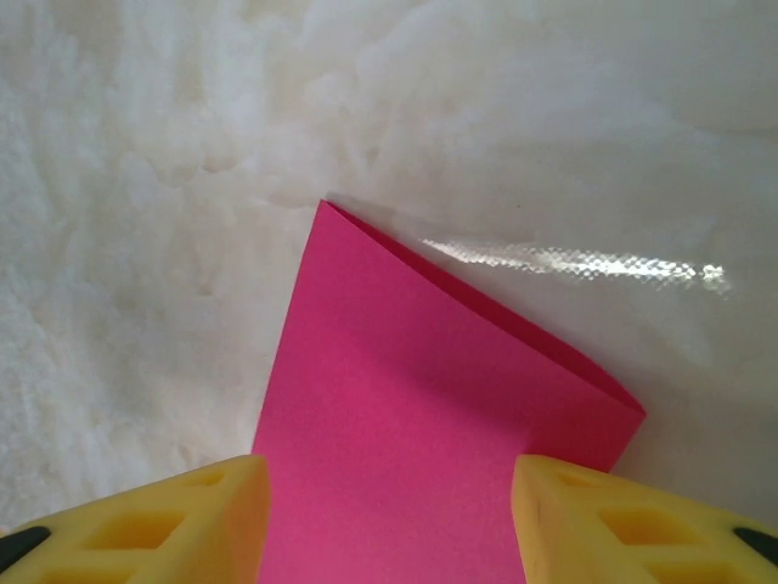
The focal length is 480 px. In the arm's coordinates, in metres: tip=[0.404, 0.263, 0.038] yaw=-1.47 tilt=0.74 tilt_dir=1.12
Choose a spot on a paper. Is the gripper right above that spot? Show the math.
Paper: at (411, 388)
Where the gripper would land: (457, 438)
Gap right in the picture ≈ -0.013 m
Gap up in the picture ≈ 0.009 m
Picture right, in the arm's axes = (cos(yaw), sin(yaw)) = (cos(-1.47), sin(-1.47)) = (0.101, -0.995)
Picture up, in the arm's axes = (-sin(yaw), cos(yaw)) = (0.995, 0.101)
Move = gap right × picture right + gap up × picture up = -0.013 × (0.101, -0.995) + 0.009 × (0.995, 0.101) = (0.008, 0.014) m
New position = tip + move = (0.404, 0.263) + (0.008, 0.014) = (0.412, 0.277) m
Distance to move = √(0.008² + 0.014²) = 0.016 m
Lined up (within 0.02 m)? 0.016 < 0.02, so yes
